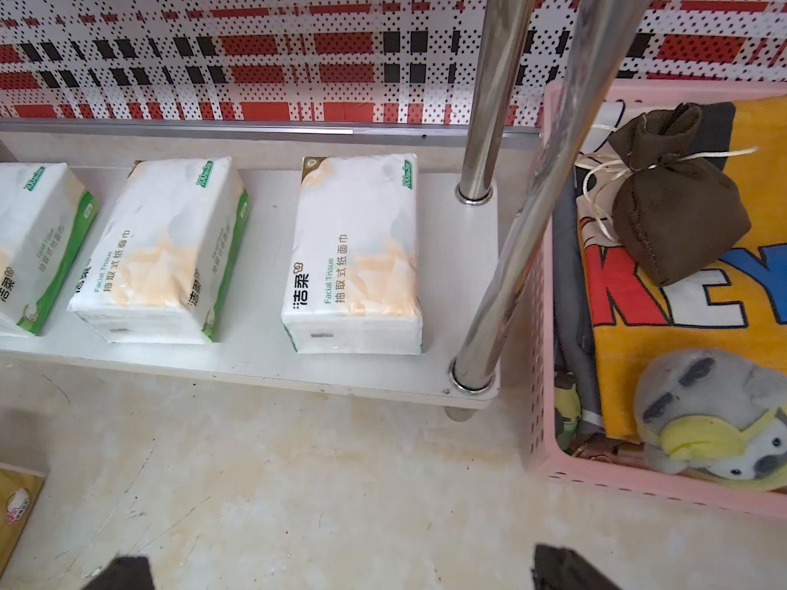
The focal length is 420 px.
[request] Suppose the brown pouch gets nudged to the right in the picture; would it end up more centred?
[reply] no
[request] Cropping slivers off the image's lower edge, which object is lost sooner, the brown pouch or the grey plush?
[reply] the grey plush
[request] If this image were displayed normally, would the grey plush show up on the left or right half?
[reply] right
